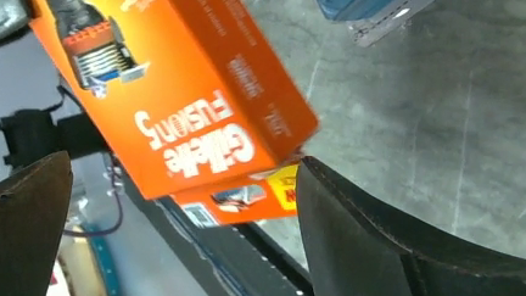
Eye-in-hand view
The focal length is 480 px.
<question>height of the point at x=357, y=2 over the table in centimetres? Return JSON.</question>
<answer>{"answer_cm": 2.2}</answer>
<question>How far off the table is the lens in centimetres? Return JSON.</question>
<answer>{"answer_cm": 17.0}</answer>
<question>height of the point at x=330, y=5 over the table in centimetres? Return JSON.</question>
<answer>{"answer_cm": 2.3}</answer>
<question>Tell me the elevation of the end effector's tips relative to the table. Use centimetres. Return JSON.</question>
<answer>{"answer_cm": 11.6}</answer>
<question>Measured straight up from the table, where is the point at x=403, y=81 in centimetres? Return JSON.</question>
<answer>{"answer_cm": 0.0}</answer>
